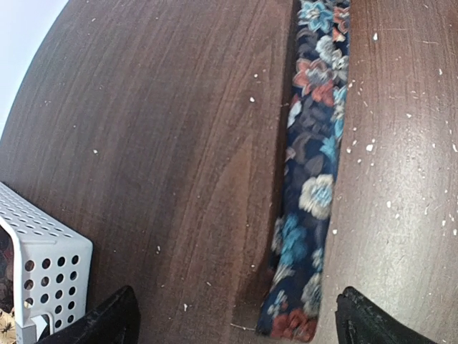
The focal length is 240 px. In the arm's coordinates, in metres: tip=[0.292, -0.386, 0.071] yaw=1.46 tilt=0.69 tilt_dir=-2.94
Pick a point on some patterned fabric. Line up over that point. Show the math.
Patterned fabric: at (290, 309)
Where the gripper would land: (259, 279)
Offset right in the picture ~ 0.021 m
Offset up in the picture ~ -0.018 m
Picture right, in the arm's axes = (cos(yaw), sin(yaw)) = (cos(1.46), sin(1.46)) = (0.111, 0.994)
Picture up, in the arm's axes = (-sin(yaw), cos(yaw)) = (-0.994, 0.111)
Move = offset right * picture right + offset up * picture up = 0.021 * (0.111, 0.994) + (-0.018) * (-0.994, 0.111) = (0.020, 0.019) m
Goal = tip + move = (0.292, -0.386) + (0.020, 0.019) = (0.312, -0.367) m
Length of the move = sqrt(0.020**2 + 0.019**2) = 0.028 m
Lined up already (within 0.02 m)? 0.028 >= 0.02, so no
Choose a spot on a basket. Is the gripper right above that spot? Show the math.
Basket: at (53, 256)
Where the gripper would land: (259, 279)
Offset right in the picture ~ -0.140 m
Offset up in the picture ~ 0.005 m
Picture right, in the arm's axes = (cos(yaw), sin(yaw)) = (cos(1.46), sin(1.46)) = (0.111, 0.994)
Picture up, in the arm's axes = (-sin(yaw), cos(yaw)) = (-0.994, 0.111)
Move = offset right * picture right + offset up * picture up = -0.140 * (0.111, 0.994) + 0.005 * (-0.994, 0.111) = (-0.021, -0.139) m
Goal = tip + move = (0.292, -0.386) + (-0.021, -0.139) = (0.271, -0.525) m
Length of the move = sqrt((-0.021)**2 + (-0.139)**2) = 0.141 m
Lined up (within 0.02 m)? 0.141 >= 0.02, so no
